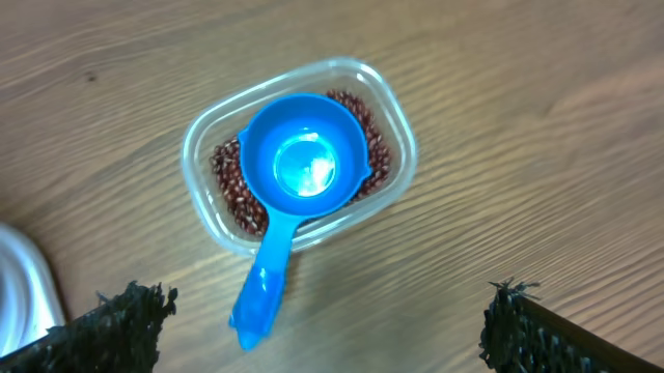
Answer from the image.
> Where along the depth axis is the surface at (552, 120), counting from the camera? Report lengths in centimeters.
32.8 centimeters
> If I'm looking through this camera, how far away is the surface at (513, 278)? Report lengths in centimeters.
30.2 centimeters
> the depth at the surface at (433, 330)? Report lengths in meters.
0.292 meters
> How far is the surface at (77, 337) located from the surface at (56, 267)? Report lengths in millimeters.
288 millimeters
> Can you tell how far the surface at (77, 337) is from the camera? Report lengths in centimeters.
6.4 centimeters
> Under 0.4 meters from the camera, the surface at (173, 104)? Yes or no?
yes
